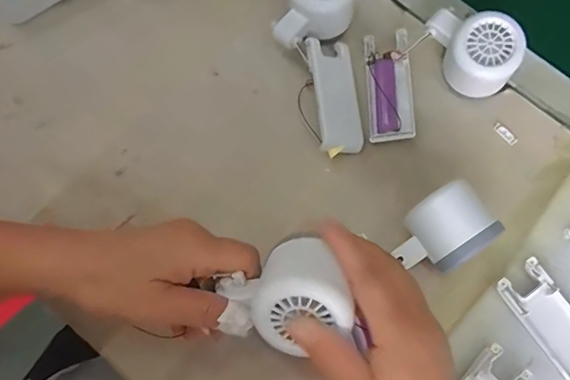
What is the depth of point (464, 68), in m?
0.374
